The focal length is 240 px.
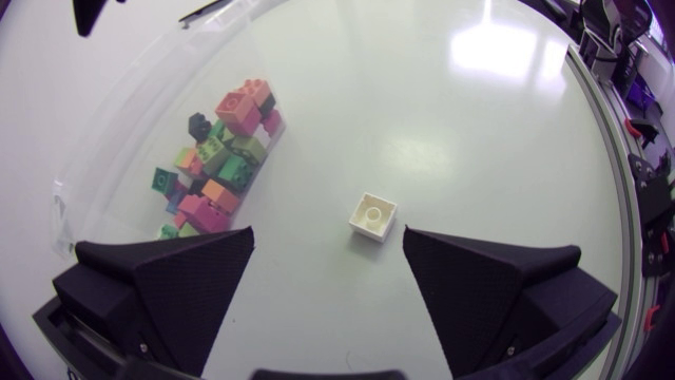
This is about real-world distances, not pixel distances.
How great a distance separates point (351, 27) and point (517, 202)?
444mm

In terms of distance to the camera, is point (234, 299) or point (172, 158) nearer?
point (172, 158)

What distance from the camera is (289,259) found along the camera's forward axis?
0.218 m

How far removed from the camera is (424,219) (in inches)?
8.06

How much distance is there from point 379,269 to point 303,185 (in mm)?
121

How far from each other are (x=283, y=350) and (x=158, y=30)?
0.687 metres

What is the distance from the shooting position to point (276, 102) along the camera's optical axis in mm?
291

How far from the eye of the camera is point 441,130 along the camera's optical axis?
25.0cm

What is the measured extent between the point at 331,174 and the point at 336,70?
195mm

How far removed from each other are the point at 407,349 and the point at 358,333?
0.045 metres

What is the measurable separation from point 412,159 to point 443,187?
0.045 metres

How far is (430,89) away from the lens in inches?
11.35

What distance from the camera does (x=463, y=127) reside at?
244mm

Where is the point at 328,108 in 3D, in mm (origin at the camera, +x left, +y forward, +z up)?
(-1, 315, 86)

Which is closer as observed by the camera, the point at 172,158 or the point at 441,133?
the point at 172,158

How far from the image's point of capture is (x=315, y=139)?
0.949ft

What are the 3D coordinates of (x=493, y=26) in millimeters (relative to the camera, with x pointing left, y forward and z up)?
(-354, 349, 310)

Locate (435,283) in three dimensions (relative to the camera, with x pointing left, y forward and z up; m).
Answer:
(-0.040, 0.076, -0.042)

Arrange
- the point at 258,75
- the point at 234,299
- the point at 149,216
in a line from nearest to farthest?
the point at 149,216
the point at 234,299
the point at 258,75

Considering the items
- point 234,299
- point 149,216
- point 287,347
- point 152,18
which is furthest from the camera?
point 152,18

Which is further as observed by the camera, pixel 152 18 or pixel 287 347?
pixel 152 18

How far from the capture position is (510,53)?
29.3 centimetres

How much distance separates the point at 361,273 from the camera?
0.637ft
